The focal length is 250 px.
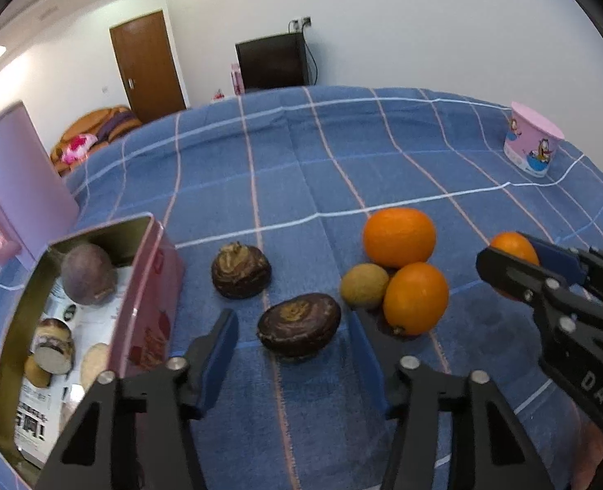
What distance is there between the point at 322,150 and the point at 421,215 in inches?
6.69

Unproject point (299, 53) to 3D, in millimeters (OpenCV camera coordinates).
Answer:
(1, -1122, 1153)

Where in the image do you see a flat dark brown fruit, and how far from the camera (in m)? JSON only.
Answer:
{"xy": [299, 325], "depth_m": 0.110}

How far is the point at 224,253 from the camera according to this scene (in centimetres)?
15.1

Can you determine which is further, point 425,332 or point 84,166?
point 84,166

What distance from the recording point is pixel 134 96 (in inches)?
107.25

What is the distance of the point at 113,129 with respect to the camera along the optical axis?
2204mm

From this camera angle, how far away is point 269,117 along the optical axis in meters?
0.278

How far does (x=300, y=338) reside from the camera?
0.347 feet

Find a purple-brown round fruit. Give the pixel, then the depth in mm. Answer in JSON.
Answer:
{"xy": [87, 274], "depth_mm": 130}

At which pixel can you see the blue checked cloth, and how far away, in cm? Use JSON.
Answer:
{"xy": [284, 175], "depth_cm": 24.6}

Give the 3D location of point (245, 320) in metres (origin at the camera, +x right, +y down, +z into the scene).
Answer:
(-0.033, 0.044, 0.141)

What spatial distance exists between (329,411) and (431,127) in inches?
13.80

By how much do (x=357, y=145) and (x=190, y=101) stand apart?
13.890 feet

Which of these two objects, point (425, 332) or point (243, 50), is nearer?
point (425, 332)

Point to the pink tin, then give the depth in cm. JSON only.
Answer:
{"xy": [158, 298], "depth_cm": 12.9}

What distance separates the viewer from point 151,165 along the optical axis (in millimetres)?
274

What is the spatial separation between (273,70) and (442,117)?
1541 mm

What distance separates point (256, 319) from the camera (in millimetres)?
140

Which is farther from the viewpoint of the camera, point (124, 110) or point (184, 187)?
point (124, 110)

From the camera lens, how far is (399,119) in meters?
0.286
